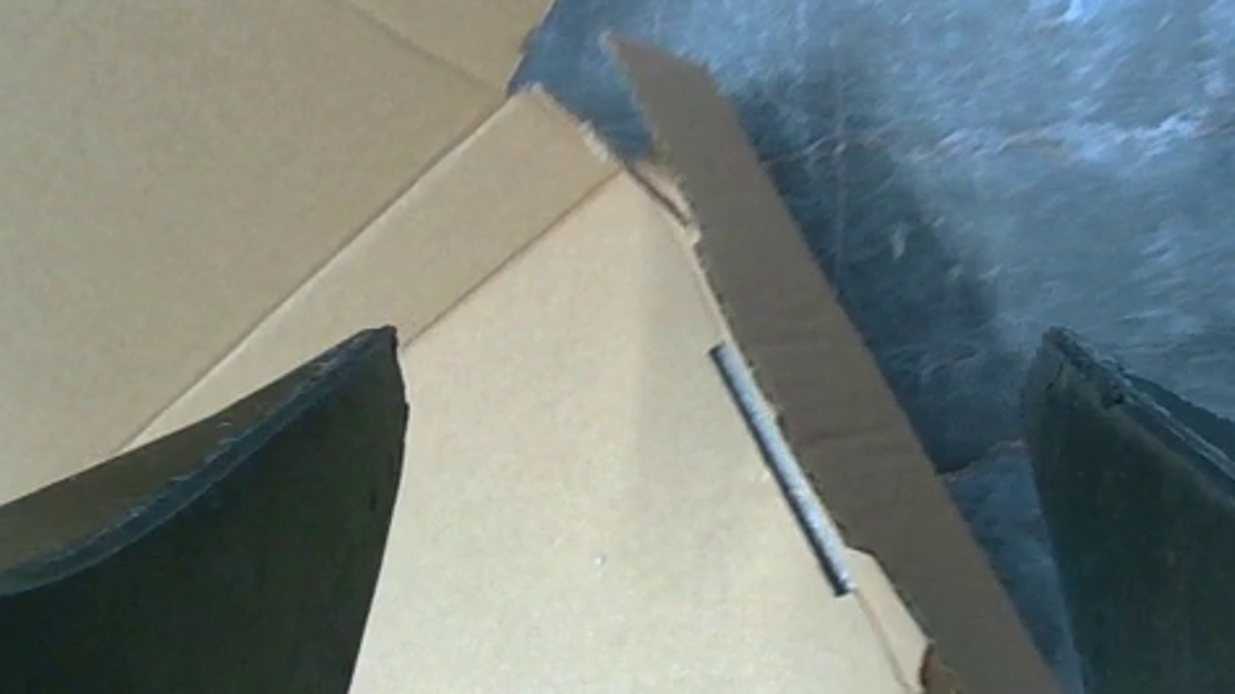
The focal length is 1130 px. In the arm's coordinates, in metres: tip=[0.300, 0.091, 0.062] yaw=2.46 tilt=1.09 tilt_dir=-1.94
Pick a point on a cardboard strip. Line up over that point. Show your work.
Cardboard strip: at (839, 416)
Spot straight below the gripper: (810, 352)
Gap right in the picture ≈ 0.008 m
Gap up in the picture ≈ -0.009 m
Picture right, in the arm's axes = (cos(yaw), sin(yaw)) = (cos(2.46), sin(2.46)) = (-0.777, 0.630)
Picture up, in the arm's axes = (-sin(yaw), cos(yaw)) = (-0.630, -0.777)
Move = gap right · picture right + gap up · picture up = 0.008 · (-0.777, 0.630) + (-0.009) · (-0.630, -0.777) = (-0.001, 0.012) m
Target = tip + move = (0.300, 0.091) + (-0.001, 0.012) = (0.299, 0.103) m
Distance to move = √((-0.001)² + 0.012²) = 0.012 m
Lined up to begin with (within 0.02 m)? 0.012 < 0.02, so yes
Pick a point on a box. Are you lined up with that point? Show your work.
Box: at (79, 129)
Spot straight below the gripper: (810, 352)
Gap right in the picture ≈ -0.108 m
Gap up in the picture ≈ 0.037 m
Picture right, in the arm's axes = (cos(yaw), sin(yaw)) = (cos(2.46), sin(2.46)) = (-0.777, 0.630)
Picture up, in the arm's axes = (-sin(yaw), cos(yaw)) = (-0.630, -0.777)
Move = gap right · picture right + gap up · picture up = -0.108 · (-0.777, 0.630) + 0.037 · (-0.630, -0.777) = (0.061, -0.097) m
Target = tip + move = (0.300, 0.091) + (0.061, -0.097) = (0.361, -0.006) m
Distance to move = √(0.061² + (-0.097)²) = 0.115 m
Lined up (within 0.02 m)? 0.115 ≥ 0.02, so no
